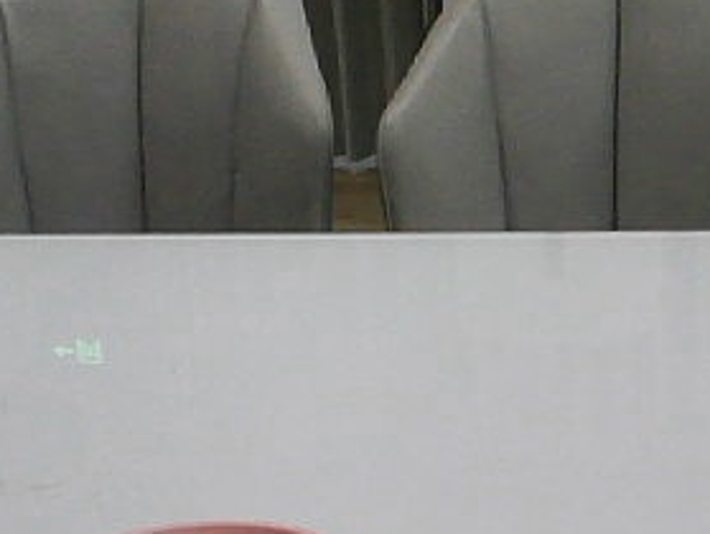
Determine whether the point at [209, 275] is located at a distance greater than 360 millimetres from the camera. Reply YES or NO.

YES

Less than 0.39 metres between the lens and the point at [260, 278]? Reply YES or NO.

NO

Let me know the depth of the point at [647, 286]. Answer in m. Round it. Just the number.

0.79

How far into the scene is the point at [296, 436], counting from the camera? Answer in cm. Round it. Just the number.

62

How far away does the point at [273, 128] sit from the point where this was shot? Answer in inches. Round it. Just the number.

53

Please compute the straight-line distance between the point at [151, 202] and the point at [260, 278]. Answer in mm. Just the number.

638

